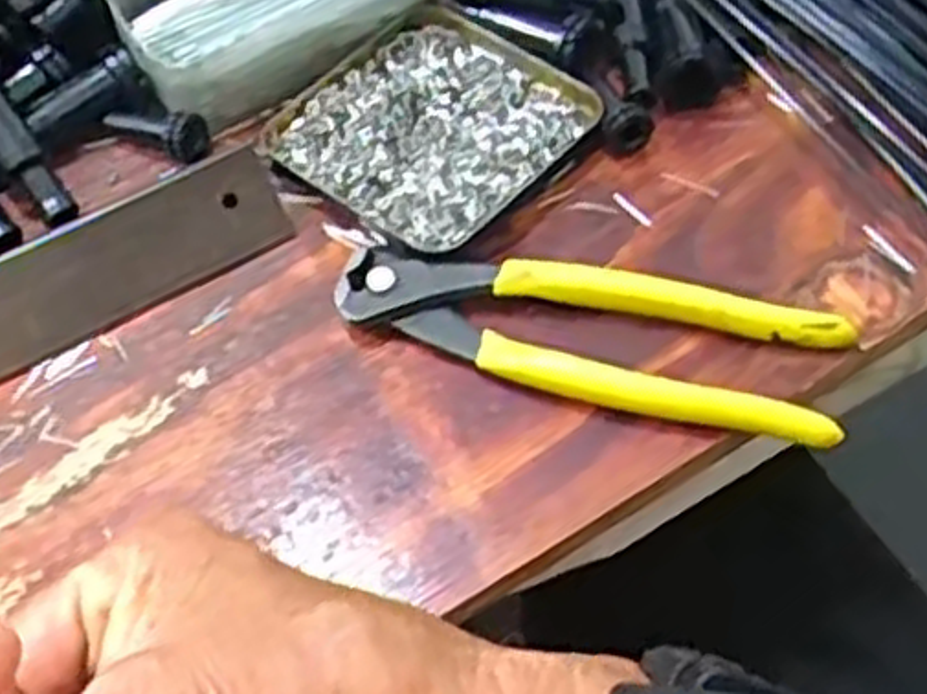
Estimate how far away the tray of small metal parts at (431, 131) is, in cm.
45.6
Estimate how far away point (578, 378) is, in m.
0.395
